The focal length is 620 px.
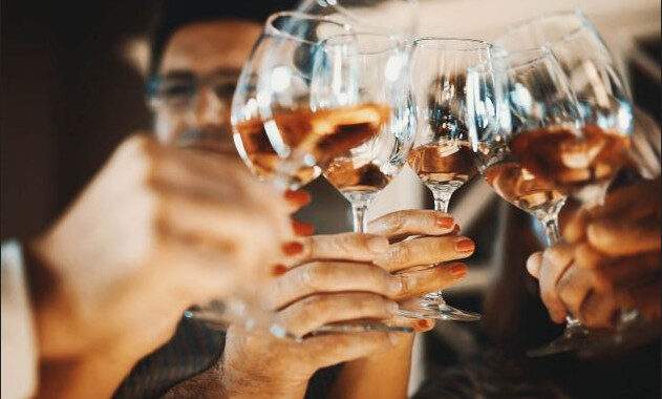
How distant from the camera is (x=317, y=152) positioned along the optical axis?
0.44 metres

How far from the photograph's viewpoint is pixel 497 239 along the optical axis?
1131mm

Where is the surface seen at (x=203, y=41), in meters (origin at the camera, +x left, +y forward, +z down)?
(0.14, 0.67, -0.17)

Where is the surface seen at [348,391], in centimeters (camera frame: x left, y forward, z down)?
(-2, 74, 23)

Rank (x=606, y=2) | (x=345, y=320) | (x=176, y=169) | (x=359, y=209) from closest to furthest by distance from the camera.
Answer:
(x=176, y=169)
(x=345, y=320)
(x=359, y=209)
(x=606, y=2)

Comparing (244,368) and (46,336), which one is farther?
(244,368)

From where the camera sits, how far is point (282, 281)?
495 mm

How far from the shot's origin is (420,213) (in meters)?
0.57

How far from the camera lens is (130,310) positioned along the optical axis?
1.40 feet

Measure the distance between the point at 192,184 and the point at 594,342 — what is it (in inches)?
11.5

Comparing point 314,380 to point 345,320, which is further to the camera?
point 314,380

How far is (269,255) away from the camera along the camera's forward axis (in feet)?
1.37

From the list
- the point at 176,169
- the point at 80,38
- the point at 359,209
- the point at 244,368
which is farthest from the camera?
the point at 80,38

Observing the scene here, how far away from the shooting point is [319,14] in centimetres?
51

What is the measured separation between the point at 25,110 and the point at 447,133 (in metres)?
0.44

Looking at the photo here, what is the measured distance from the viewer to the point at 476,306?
113 cm

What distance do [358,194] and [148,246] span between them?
0.20 m

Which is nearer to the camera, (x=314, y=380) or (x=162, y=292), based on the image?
(x=162, y=292)

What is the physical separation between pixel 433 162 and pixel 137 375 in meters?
0.50

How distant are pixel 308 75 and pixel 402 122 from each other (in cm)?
9

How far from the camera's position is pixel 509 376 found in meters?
1.01

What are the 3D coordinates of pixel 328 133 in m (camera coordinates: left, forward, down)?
(0.00, 0.44, -0.05)

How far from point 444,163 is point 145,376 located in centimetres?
51
